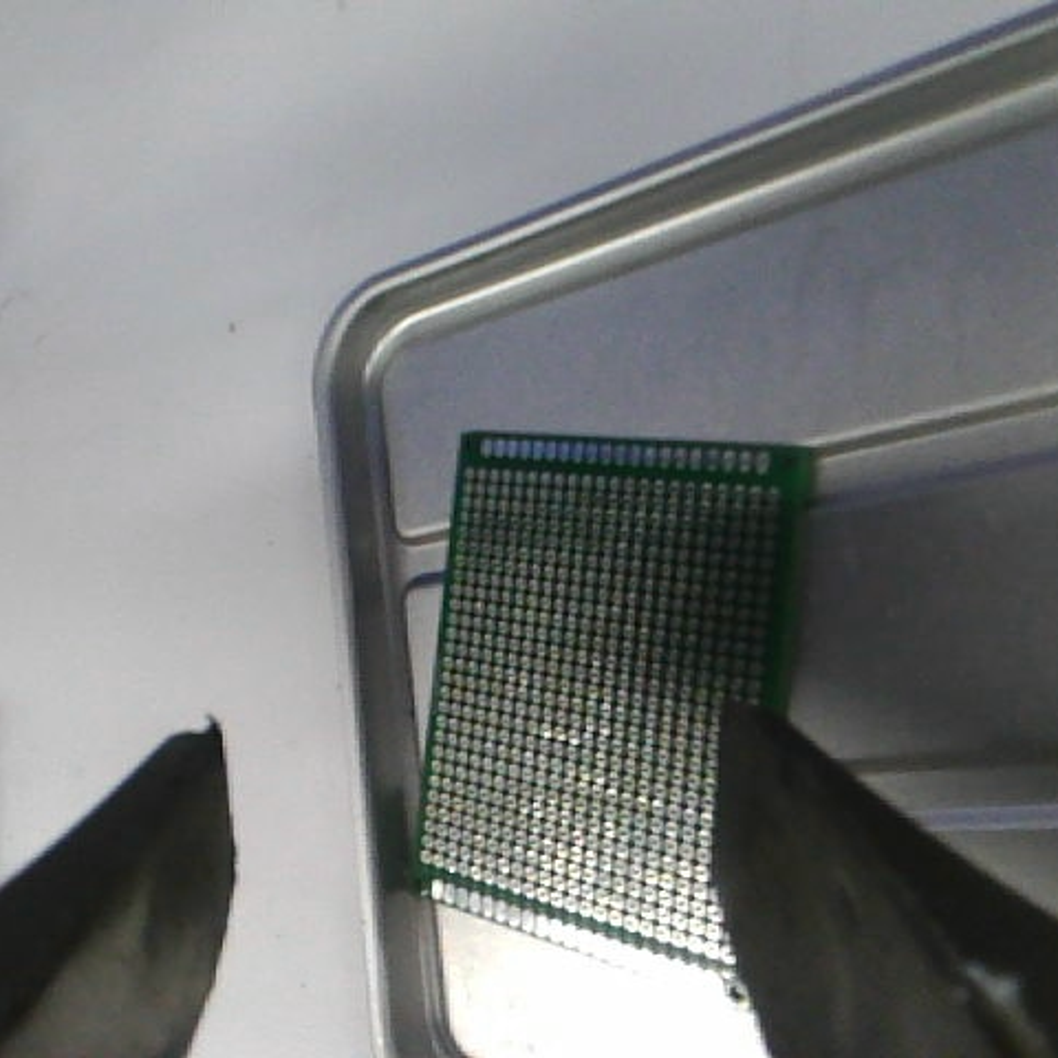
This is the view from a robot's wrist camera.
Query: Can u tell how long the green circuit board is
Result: about 3.1 in
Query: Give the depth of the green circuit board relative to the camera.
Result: about 6.7 in
